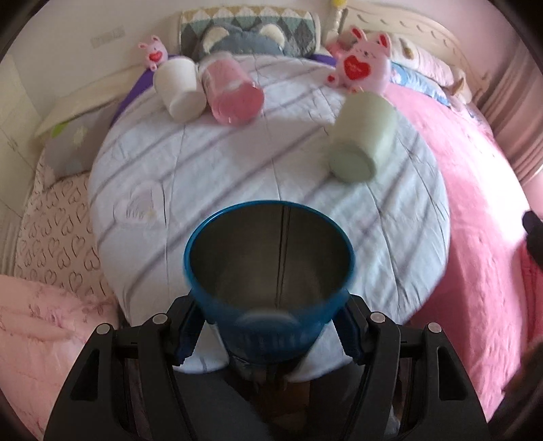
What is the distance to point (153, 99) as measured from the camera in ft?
0.873

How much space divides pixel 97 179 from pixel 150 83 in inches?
23.45

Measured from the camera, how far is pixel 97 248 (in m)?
0.170

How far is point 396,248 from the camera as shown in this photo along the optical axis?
0.187 metres

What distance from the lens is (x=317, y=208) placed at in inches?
7.91

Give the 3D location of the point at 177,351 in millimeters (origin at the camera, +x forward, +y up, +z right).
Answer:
(62, -48, -33)

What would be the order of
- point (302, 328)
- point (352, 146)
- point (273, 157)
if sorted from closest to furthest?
point (302, 328)
point (352, 146)
point (273, 157)

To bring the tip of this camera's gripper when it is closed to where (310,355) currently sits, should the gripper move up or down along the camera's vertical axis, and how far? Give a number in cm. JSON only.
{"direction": "down", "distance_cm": 7.9}

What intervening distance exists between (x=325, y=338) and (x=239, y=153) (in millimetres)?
206

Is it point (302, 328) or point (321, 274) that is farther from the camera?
point (321, 274)

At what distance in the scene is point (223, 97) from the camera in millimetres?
205

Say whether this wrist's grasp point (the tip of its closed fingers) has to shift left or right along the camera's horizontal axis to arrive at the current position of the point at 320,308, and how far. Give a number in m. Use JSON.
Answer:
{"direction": "right", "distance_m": 0.022}

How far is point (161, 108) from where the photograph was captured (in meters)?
0.255

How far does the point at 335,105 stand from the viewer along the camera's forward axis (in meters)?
0.289

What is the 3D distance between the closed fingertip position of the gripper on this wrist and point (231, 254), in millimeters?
27

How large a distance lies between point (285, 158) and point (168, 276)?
17.1cm

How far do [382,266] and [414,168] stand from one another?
17.6 cm

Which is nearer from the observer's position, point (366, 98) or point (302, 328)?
point (302, 328)

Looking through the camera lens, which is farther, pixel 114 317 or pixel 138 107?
pixel 114 317

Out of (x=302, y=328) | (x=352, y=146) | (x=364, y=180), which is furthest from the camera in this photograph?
(x=364, y=180)

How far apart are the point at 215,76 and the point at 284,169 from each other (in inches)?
6.02

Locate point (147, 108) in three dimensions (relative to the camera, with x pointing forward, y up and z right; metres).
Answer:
(0.255, 0.182, -0.190)

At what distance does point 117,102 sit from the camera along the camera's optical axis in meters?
0.656

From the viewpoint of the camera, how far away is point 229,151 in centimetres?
22.3

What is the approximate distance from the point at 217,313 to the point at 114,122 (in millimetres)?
666

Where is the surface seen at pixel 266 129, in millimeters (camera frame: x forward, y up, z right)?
(246, 118, 0)

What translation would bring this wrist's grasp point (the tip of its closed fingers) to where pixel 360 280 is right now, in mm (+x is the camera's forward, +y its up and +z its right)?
(41, -17, 86)
